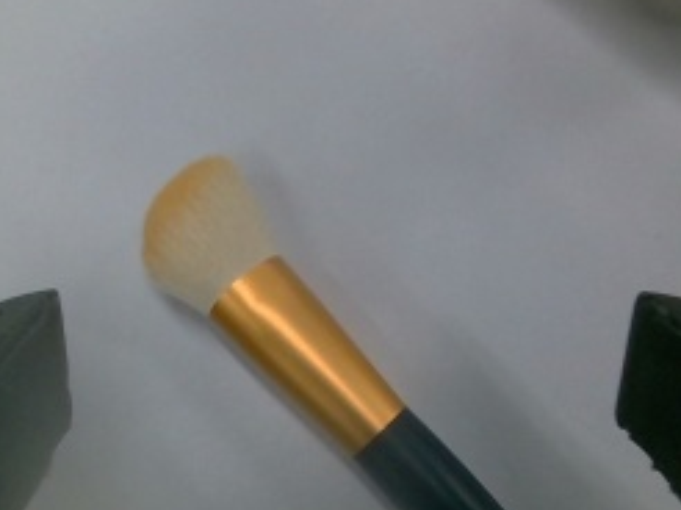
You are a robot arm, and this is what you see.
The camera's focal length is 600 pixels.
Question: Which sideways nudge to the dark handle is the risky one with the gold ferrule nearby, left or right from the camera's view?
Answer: left

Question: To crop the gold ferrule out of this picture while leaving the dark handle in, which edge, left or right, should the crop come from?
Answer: left

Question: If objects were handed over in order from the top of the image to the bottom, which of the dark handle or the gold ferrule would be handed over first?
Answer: the gold ferrule

